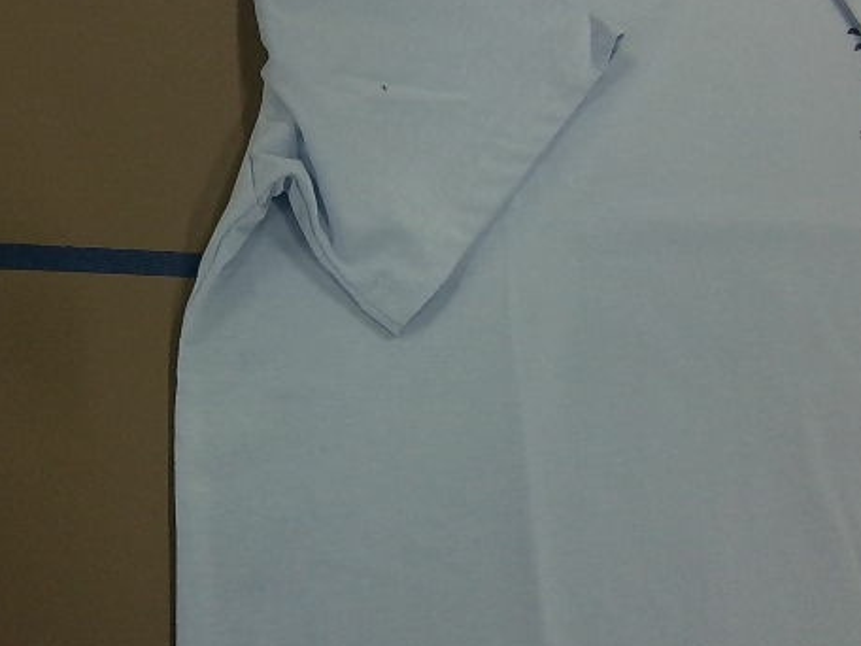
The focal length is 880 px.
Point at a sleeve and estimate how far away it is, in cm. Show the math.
Position in the image: (425, 68)
Edges: (268, 59), (585, 92)
Size in pixels = √((585 - 268)² + (92 - 59)²) = 319 px
Actual size ≈ 14.5 cm
Depth = focal length × actual size / size in pixels = 880 × 14.5 / 319 = 40.0 cm
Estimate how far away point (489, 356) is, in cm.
35.7
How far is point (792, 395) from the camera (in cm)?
38.1
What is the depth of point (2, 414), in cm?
31.4
